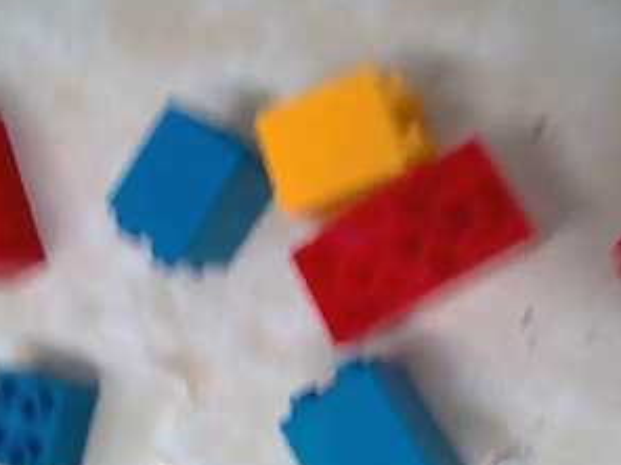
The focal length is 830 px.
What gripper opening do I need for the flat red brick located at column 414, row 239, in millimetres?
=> 33mm
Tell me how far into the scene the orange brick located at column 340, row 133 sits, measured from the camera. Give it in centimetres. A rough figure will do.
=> 23cm
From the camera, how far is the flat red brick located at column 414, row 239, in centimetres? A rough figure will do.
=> 23cm
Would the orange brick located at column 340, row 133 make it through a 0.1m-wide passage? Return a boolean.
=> True
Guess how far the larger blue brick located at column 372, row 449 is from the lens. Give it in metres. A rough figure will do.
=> 0.21m
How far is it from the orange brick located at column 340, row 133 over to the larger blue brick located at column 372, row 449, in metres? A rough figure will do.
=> 0.09m
